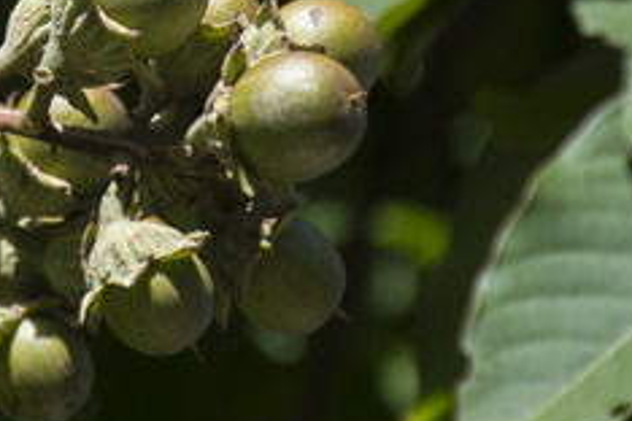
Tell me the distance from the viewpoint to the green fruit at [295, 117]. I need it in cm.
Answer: Around 41.4 centimetres.
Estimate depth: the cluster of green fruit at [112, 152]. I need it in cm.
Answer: The cluster of green fruit at [112, 152] sits about 42.9 centimetres away.
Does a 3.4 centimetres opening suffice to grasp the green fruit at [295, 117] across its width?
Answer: Yes
